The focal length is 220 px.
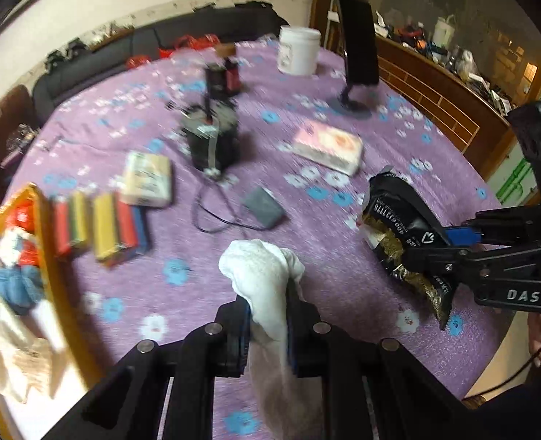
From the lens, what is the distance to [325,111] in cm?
32.0

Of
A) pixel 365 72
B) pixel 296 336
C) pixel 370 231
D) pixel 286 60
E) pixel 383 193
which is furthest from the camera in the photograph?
pixel 286 60

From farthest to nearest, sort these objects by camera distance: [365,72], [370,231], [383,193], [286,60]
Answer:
[286,60]
[365,72]
[370,231]
[383,193]

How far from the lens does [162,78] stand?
0.391 metres

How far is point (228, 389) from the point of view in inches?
4.81

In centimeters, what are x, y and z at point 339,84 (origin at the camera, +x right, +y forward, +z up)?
(14.5, 38.9, 28.3)

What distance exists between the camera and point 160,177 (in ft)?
0.667

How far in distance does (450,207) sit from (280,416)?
30.5cm

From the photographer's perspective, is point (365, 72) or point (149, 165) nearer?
point (149, 165)

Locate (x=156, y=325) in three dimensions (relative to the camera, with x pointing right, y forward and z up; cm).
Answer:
(-8.9, 14.3, -8.2)

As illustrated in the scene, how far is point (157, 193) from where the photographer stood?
0.191 m

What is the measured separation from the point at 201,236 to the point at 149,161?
103 mm

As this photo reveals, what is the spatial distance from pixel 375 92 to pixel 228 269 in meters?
0.472

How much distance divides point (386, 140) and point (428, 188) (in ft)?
0.330

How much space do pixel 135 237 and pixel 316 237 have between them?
16.0cm

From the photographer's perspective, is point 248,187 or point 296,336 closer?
point 296,336

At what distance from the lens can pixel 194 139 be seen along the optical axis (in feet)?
0.649

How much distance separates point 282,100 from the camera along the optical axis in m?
0.326

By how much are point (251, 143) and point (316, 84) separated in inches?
9.59

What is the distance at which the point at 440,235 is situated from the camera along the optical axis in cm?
11.6

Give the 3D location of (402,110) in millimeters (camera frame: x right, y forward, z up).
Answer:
(268, 353, 222)

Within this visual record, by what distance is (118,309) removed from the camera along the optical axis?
5.71 inches
